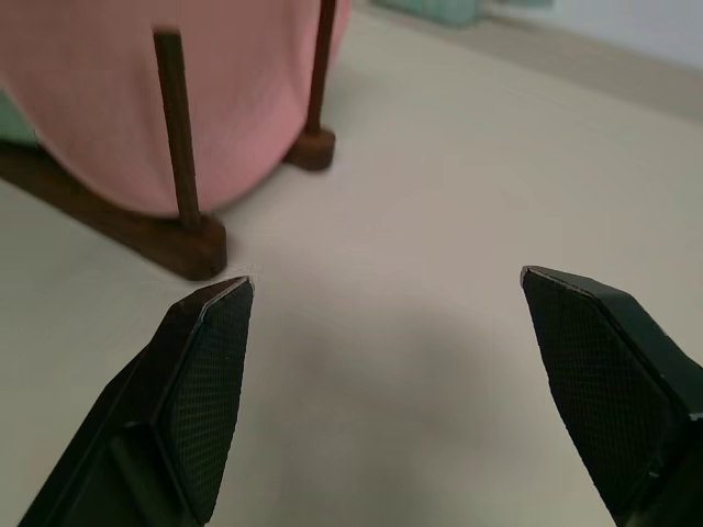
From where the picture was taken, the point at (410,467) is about 12.7 centimeters away.
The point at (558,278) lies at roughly 8.8 centimeters from the camera.
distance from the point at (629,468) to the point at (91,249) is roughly 19.8 centimeters
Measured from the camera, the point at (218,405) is 7.6 centimeters away.
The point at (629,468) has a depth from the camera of 6.5 centimeters.
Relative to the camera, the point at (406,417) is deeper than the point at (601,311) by 6.6 centimeters.
